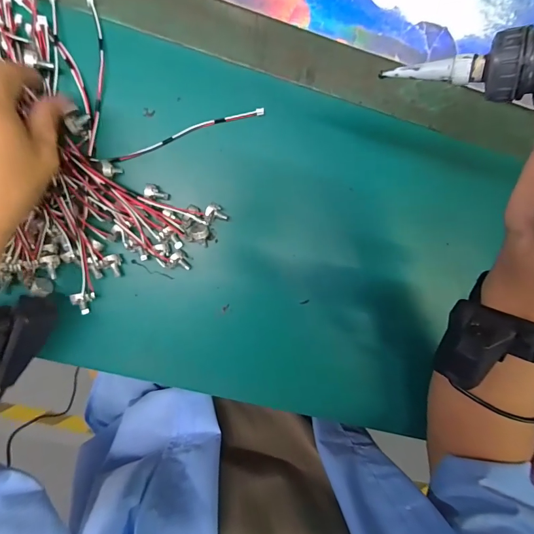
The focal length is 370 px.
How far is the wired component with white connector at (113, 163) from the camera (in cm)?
32.9
